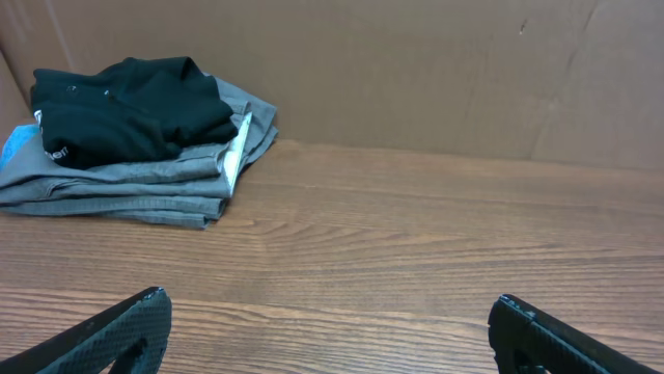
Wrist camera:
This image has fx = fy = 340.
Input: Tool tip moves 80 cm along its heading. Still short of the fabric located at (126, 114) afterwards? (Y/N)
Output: N.
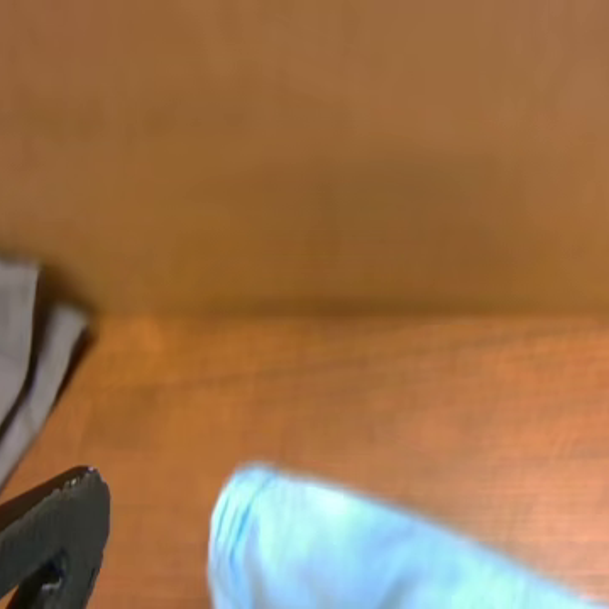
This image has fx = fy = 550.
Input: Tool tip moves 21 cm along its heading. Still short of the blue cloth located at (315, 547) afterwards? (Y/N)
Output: N.
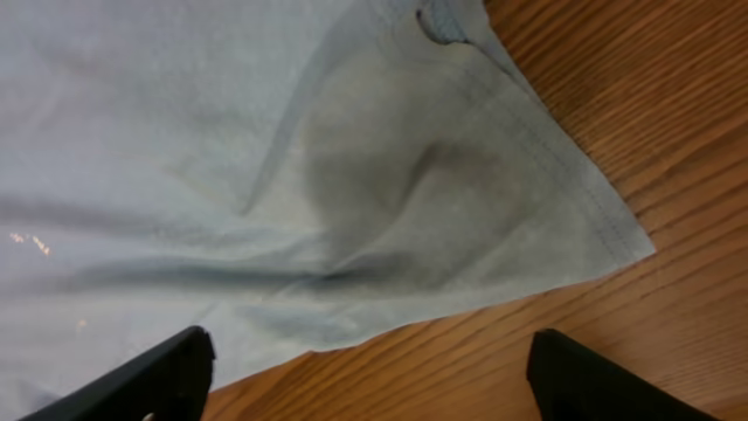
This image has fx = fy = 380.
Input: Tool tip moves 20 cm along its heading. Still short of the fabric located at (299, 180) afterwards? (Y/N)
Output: N.
